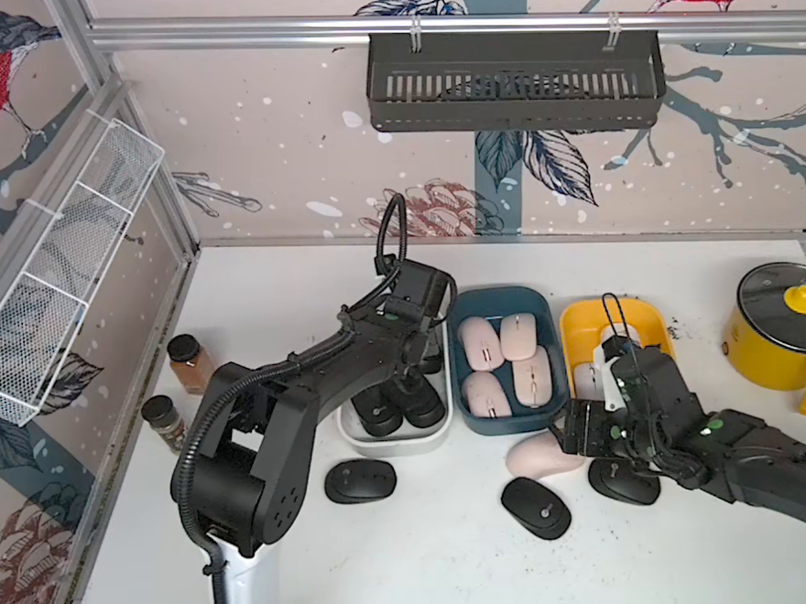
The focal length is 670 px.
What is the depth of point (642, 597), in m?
0.837
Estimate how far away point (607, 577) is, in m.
0.845
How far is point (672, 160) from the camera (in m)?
1.162
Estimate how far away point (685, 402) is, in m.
0.688
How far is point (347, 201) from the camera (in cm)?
122.4
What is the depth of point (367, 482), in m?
0.914
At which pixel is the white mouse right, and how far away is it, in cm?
(587, 376), 101.4 cm
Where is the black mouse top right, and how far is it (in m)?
(615, 475), 0.904 m
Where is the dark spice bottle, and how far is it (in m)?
(156, 410), 0.893 m
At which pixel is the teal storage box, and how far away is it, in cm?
(507, 349), 104.2 cm
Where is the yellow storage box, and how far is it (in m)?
(648, 323), 1.042 m
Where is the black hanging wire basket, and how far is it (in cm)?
(482, 81), 107.0 cm
